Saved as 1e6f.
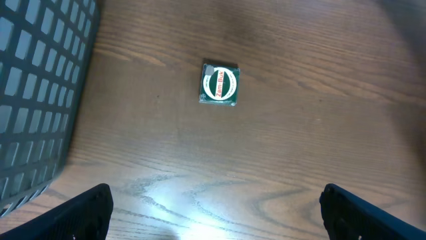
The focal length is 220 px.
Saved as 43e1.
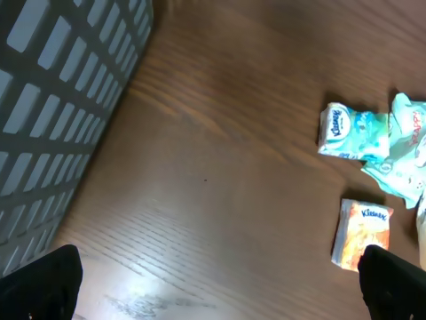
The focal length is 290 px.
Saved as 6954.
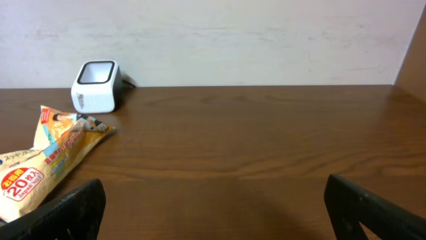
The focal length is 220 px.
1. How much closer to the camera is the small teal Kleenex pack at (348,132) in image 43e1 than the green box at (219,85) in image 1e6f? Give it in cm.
5.9 centimetres.
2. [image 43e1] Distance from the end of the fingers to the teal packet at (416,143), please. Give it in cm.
30.7 centimetres.
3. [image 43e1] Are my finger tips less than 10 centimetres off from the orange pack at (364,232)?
No.
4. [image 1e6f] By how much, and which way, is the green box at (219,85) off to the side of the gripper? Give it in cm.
Right by 0.8 centimetres.
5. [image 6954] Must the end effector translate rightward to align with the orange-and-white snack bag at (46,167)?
No.
